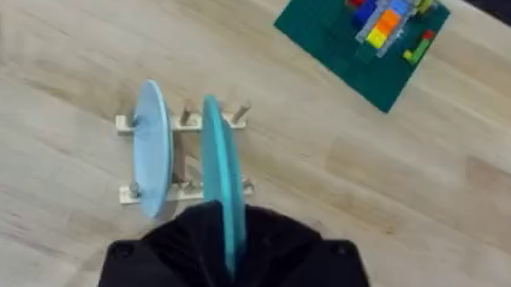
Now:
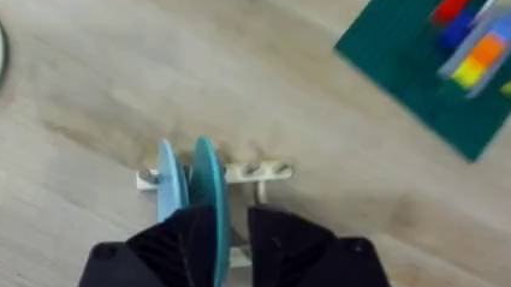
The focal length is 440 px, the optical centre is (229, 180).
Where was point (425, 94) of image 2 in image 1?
[346, 60]
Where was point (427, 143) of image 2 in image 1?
[350, 98]
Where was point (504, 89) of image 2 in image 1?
[403, 56]
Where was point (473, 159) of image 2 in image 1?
[385, 111]
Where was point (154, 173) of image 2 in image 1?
[133, 118]
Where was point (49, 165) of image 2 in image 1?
[38, 119]
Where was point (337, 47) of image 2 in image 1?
[275, 24]
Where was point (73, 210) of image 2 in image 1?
[61, 158]
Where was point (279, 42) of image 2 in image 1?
[230, 19]
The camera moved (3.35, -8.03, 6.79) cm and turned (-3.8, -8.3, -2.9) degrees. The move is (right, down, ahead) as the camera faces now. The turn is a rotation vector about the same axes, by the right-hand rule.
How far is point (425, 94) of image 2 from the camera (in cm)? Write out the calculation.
In image 1: (346, 60)
Lens distortion: small
Corrected for the turn = (346, 60) rotated by (3.8, 8.3, 2.9) degrees = (428, 29)
Shift in y = 29 - 94 = -65 px
Pixels from centre = 29 - 180 = -151 px
Depth = (focal length × move down - pixels from centre × move ahead) / shift = (440 × (-8.03) - (-151) × 6.79) / (-65) = (-3533.2 - (-1025.29)) / (-65) = -2507.91 / (-65) = 38.6 cm
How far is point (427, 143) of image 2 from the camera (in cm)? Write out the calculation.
In image 1: (350, 98)
Lens distortion: small
Corrected for the turn = (350, 98) rotated by (3.8, 8.3, 2.9) degrees = (429, 70)
Shift in y = 70 - 143 = -73 px
Pixels from centre = 70 - 180 = -110 px
Depth = (focal length × move down - pixels from centre × move ahead) / shift = (440 × (-8.03) - (-110) × 6.79) / (-73) = (-3533.2 - (-746.9)) / (-73) = -2786.3 / (-73) = 38.2 cm
